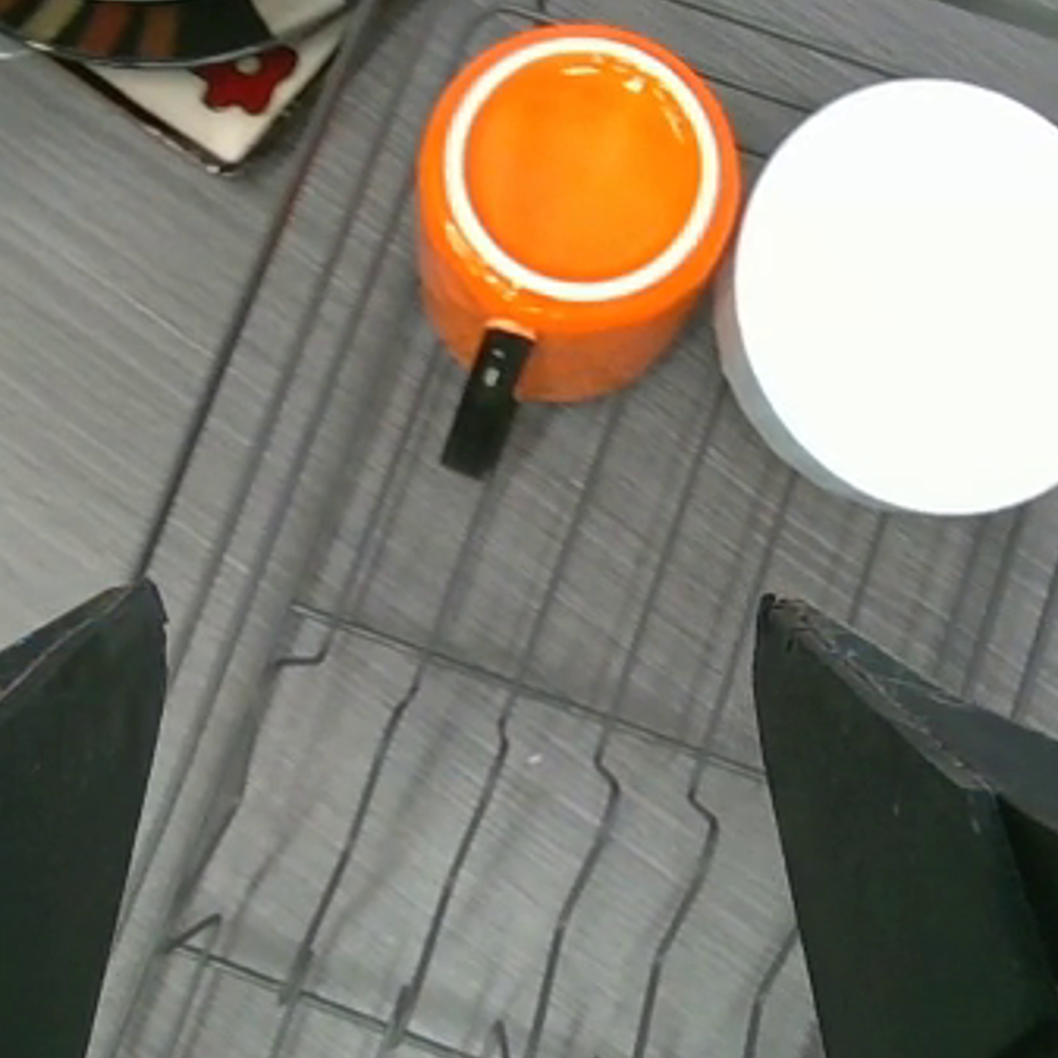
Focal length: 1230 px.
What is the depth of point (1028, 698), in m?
0.40
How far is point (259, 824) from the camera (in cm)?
39.4
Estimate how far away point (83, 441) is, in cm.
41.3
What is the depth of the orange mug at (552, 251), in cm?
31.5
